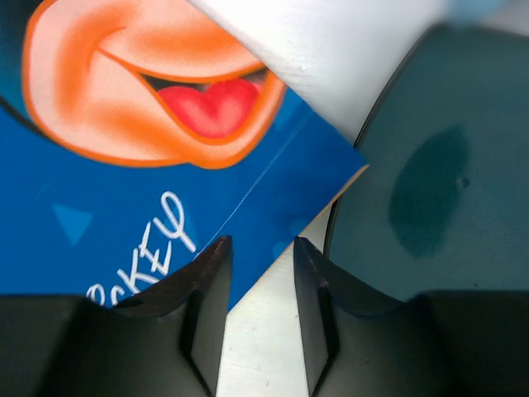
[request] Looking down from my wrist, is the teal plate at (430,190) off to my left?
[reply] No.
